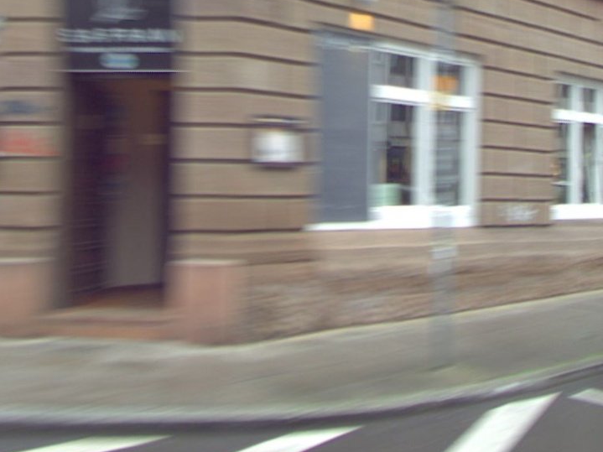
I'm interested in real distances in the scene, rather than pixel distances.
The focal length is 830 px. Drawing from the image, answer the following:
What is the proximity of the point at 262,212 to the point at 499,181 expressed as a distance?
351 centimetres

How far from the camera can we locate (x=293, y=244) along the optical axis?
23.9 feet

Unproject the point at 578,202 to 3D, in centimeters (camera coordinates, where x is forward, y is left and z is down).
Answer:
(1089, -356, -29)

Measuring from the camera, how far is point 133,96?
867cm

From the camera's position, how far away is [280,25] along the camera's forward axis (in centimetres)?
724

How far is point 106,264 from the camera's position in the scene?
8247 mm

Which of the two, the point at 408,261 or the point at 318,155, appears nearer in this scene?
the point at 318,155

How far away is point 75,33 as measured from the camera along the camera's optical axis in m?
6.97

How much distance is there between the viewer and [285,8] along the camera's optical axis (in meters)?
7.23

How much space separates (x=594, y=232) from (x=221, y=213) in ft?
19.4

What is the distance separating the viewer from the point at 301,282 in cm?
733

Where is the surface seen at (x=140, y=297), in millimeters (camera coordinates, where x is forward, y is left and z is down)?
(8411, 1631, 693)

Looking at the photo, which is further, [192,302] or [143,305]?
[143,305]

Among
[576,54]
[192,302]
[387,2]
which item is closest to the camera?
[192,302]

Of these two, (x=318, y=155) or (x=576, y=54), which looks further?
(x=576, y=54)

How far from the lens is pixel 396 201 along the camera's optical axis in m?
8.55

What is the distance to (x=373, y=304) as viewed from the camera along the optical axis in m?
7.95

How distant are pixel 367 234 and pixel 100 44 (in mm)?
3011

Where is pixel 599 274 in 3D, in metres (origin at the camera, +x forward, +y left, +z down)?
(10.84, -3.79, 0.59)

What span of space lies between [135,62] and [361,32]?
2.22 meters

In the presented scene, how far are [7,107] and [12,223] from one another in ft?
3.15

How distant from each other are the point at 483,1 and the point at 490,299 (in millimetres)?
3173

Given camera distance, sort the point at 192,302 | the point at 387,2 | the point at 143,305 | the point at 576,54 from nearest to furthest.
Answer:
1. the point at 192,302
2. the point at 143,305
3. the point at 387,2
4. the point at 576,54
